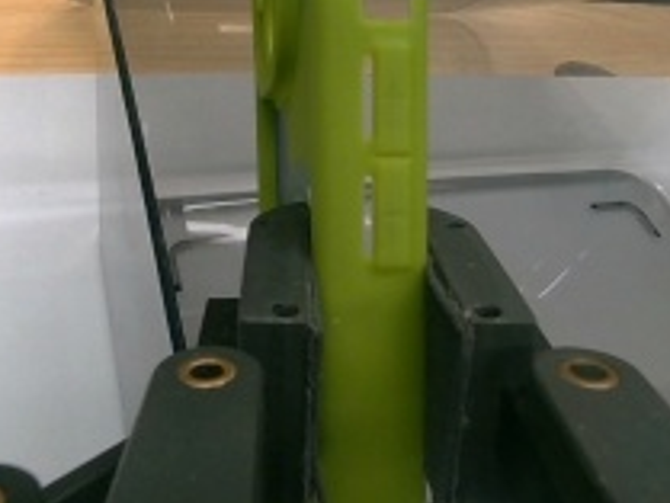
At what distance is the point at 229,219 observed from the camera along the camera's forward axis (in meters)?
0.227

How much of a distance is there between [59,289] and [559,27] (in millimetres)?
176

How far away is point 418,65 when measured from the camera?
0.089 metres

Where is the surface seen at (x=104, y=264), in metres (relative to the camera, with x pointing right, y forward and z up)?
(-0.068, 0.199, -0.004)

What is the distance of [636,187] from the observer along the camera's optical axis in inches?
11.65

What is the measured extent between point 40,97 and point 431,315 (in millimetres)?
198

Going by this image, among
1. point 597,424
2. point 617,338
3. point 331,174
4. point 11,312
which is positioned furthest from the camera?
point 617,338

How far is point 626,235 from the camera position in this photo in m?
0.275

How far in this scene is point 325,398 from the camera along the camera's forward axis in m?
0.092

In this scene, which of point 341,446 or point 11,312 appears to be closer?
point 341,446

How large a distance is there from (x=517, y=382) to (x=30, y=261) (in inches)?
6.34

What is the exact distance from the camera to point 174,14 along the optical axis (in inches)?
6.84

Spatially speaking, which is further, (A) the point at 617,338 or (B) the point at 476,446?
(A) the point at 617,338

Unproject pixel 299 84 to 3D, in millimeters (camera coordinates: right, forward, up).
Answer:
(-5, 100, 24)

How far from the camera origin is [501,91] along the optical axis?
0.250 meters

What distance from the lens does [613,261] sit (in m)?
0.264

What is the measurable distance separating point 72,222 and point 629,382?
176mm

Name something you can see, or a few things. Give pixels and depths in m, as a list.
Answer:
- green phone case (344, 161): 0.090 m
